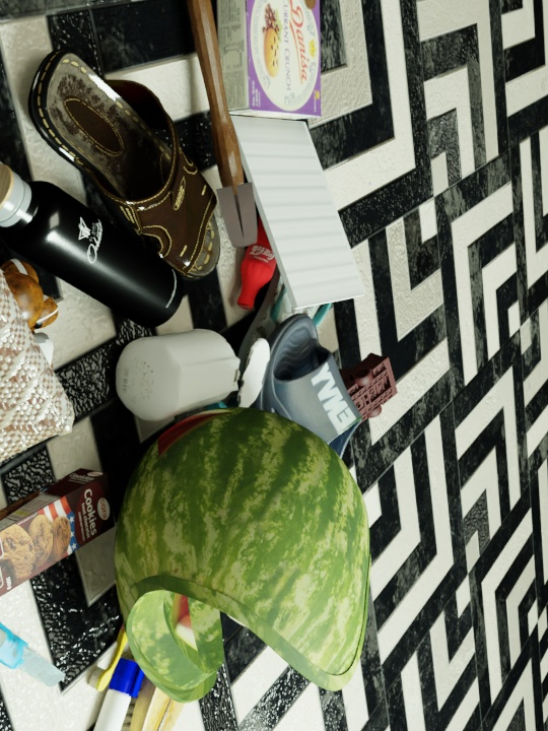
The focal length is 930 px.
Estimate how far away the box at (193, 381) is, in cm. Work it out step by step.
Endpoints: (115, 383), (269, 359)
Physical span ≈ 14.8 cm
Span in the image = √((269 − 115)² + (383 − 359)²) = 156 px
Depth = focal length × physical span / span in the image = 930 × 14.8 / 156 = 88.2 cm
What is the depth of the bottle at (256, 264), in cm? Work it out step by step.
Endpoints: (261, 218), (246, 309)
Physical span ≈ 9.9 cm
Span in the image = √((261 − 246)² + (309 − 218)²) = 92 px
Depth = focal length × physical span / span in the image = 930 × 9.9 / 92 = 100.1 cm
